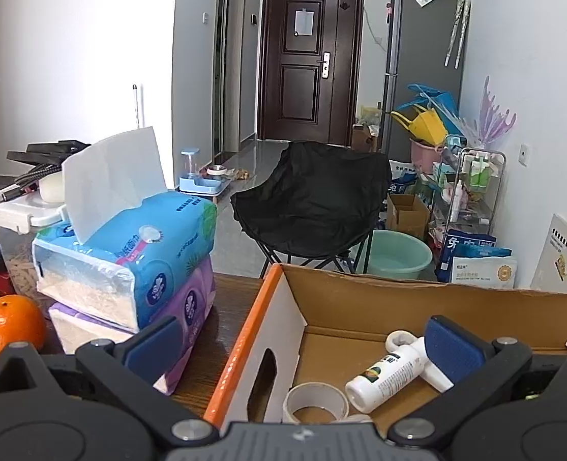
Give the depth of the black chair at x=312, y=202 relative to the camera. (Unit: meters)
1.515 meters
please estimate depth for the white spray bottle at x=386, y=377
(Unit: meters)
0.247 meters
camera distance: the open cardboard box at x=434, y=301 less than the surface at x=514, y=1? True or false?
True
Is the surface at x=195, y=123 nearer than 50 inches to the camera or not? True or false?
False
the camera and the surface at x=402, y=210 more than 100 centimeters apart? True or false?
True
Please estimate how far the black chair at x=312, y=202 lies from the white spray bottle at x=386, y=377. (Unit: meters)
1.287 meters
